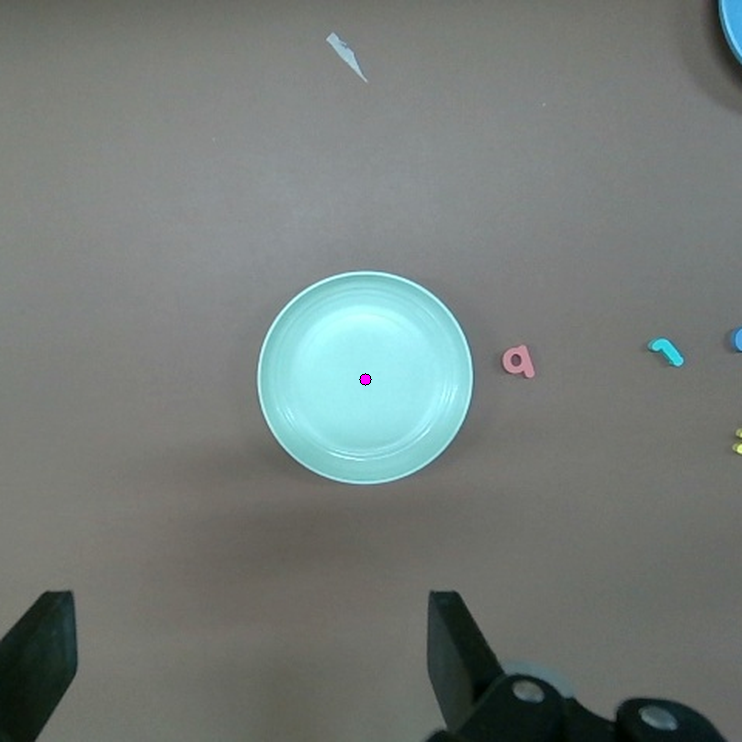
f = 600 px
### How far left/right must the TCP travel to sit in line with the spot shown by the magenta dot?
Right by 8.0 cm.

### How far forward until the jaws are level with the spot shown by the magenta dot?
Around 40.7 cm.

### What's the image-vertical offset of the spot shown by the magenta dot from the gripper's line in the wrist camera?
Up by 2.5 cm.

